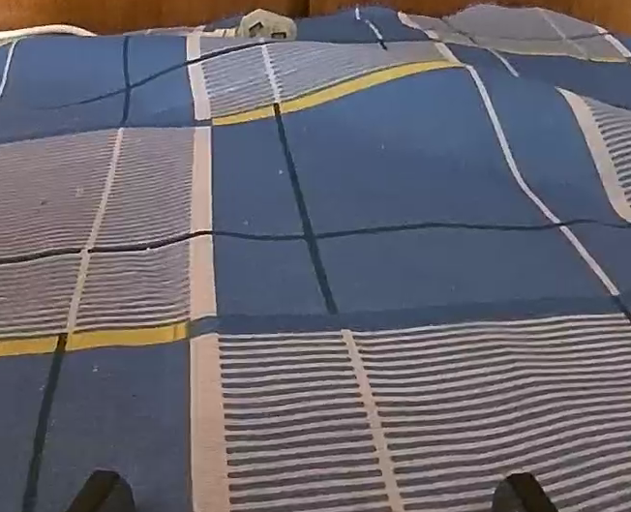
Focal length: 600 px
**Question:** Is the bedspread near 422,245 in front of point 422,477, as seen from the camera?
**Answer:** No

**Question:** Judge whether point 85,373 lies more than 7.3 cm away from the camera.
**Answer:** Yes

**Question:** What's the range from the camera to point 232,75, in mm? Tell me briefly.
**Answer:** The range from the camera to point 232,75 is 301 mm.

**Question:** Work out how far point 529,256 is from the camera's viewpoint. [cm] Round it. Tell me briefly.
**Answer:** Measured from the camera, point 529,256 is 20 cm away.

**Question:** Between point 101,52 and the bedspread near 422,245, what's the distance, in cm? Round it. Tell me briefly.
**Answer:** From point 101,52 to the bedspread near 422,245 it is 24 cm.

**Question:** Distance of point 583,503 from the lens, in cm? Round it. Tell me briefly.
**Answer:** Seen from the camera, point 583,503 lies at a depth of 11 cm.

